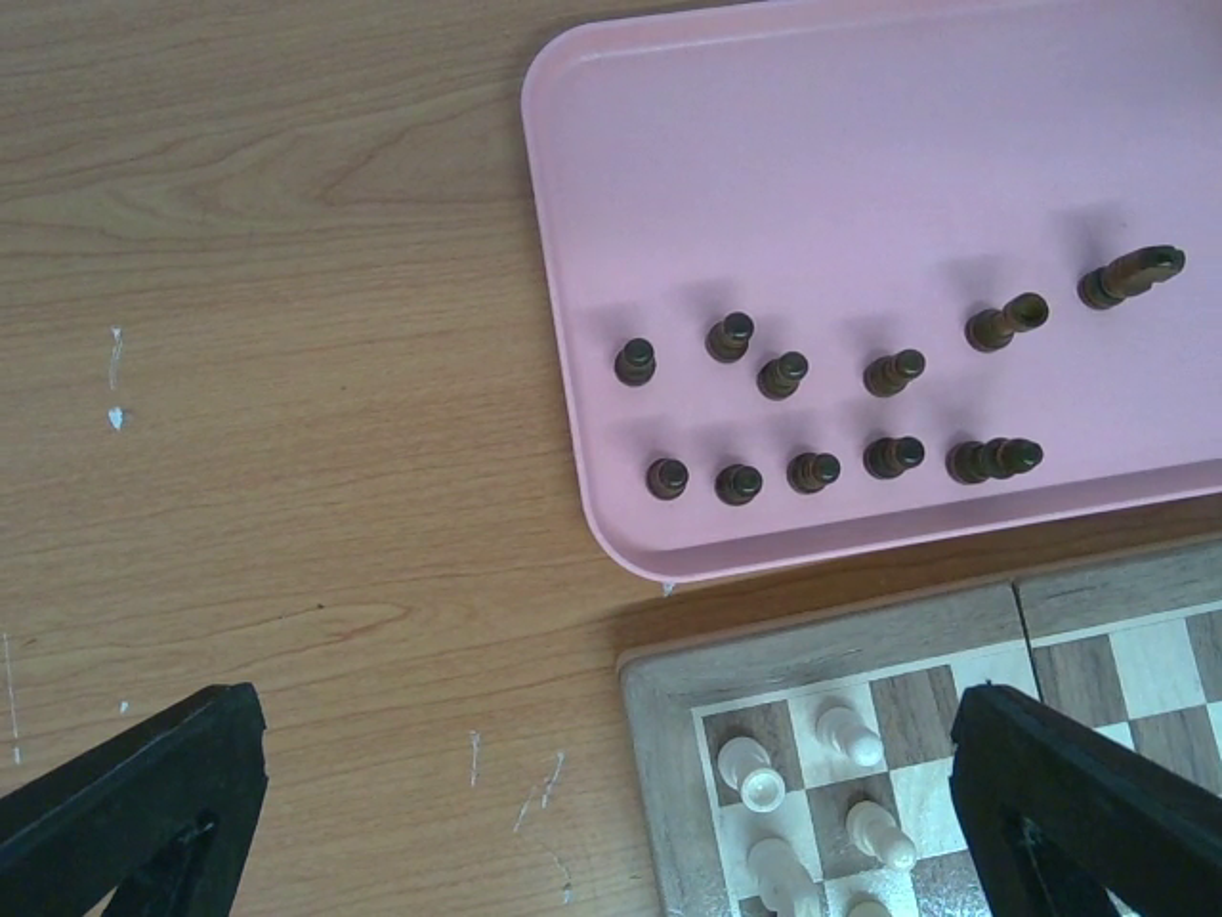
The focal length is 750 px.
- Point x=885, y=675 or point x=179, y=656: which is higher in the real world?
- point x=885, y=675
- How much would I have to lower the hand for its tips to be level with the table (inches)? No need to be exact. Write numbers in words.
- seven inches
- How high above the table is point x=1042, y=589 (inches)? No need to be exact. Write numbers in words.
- one inch
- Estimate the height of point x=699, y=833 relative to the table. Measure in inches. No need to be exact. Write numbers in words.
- one inch
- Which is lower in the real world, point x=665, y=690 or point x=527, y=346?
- point x=527, y=346
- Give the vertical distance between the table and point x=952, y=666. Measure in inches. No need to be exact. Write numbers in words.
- one inch
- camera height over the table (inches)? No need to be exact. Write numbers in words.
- eleven inches
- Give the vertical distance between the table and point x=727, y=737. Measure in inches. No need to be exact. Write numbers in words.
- one inch
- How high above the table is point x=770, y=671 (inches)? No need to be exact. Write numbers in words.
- one inch
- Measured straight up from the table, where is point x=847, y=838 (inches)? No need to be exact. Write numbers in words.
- one inch
